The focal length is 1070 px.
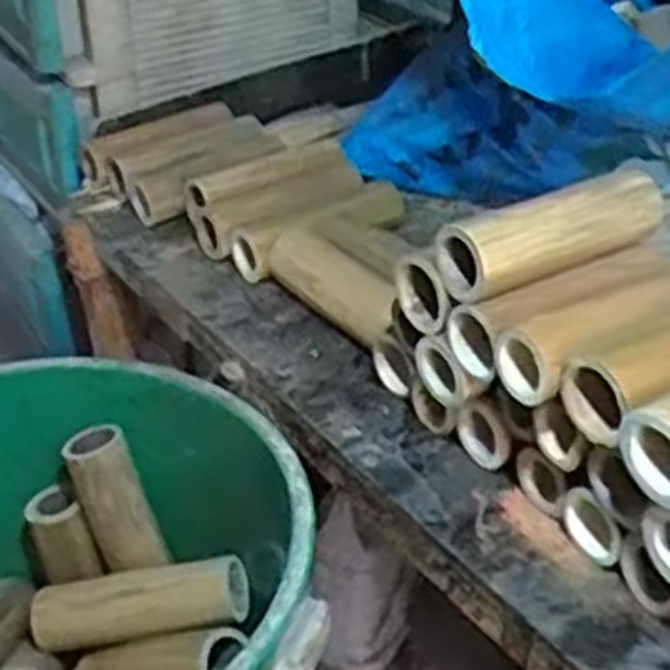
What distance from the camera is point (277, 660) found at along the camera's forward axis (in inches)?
27.70

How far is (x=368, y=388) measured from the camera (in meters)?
0.910

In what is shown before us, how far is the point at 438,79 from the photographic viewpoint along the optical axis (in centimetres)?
115.9

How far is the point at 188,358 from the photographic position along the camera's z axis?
157.1 cm

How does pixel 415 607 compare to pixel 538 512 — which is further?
pixel 415 607

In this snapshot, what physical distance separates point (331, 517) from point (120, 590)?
332 millimetres

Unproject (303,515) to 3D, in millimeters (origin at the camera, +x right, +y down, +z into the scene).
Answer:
(-22, 128, 786)

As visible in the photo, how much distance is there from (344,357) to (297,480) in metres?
0.158

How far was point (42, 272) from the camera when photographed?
1404mm

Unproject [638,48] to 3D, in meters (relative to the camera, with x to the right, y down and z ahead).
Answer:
(0.293, -0.275, 1.007)

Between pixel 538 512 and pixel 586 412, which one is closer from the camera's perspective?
pixel 586 412

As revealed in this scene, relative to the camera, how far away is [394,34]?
142.7 cm

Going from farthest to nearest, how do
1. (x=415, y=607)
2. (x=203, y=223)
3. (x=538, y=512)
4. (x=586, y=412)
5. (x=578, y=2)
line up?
(x=415, y=607), (x=203, y=223), (x=578, y=2), (x=538, y=512), (x=586, y=412)

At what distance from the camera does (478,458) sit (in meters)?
0.817

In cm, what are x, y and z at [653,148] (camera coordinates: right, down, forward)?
(34.1, -19.9, 112.7)

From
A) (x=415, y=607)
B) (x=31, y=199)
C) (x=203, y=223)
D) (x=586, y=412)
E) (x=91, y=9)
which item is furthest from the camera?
(x=31, y=199)

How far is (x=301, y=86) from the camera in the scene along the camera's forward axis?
1.367m

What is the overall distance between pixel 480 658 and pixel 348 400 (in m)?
0.508

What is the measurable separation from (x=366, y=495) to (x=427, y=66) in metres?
0.550

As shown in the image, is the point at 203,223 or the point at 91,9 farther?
the point at 91,9

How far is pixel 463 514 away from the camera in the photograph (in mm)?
779

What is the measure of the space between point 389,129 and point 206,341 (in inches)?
13.38

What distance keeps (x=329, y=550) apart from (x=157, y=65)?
596 millimetres
